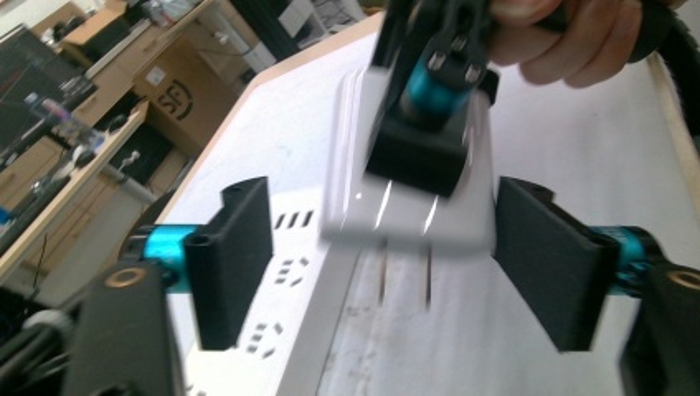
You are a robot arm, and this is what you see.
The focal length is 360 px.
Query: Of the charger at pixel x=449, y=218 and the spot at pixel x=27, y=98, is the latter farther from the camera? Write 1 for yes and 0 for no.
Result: 1
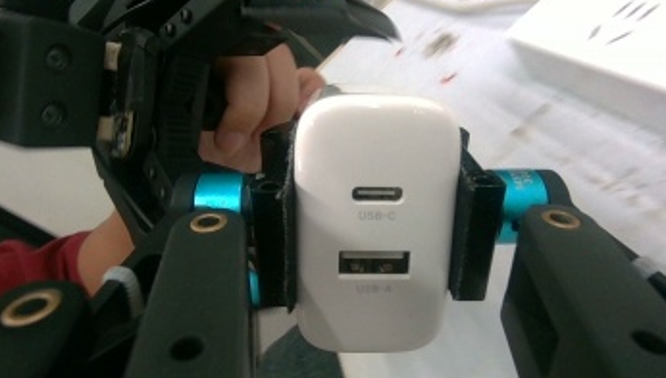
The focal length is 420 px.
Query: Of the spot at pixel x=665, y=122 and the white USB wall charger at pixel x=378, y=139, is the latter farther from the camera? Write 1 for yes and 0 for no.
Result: 0
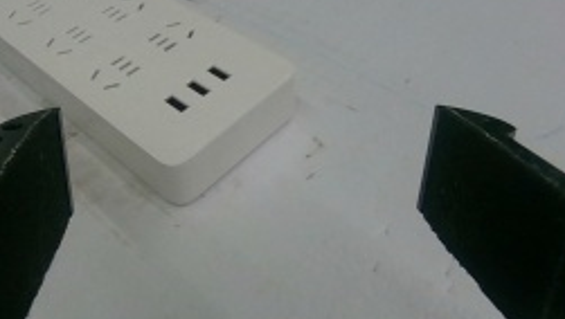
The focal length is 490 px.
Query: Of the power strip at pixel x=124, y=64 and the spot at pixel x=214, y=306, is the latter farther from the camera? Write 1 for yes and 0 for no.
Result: 0
